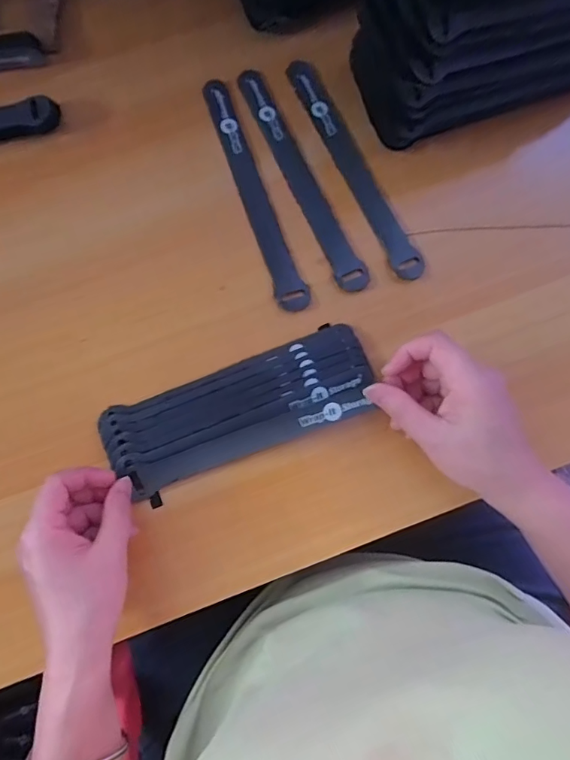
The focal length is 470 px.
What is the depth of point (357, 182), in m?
0.370
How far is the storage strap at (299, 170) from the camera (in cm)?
37.9
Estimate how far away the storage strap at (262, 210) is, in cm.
37.5
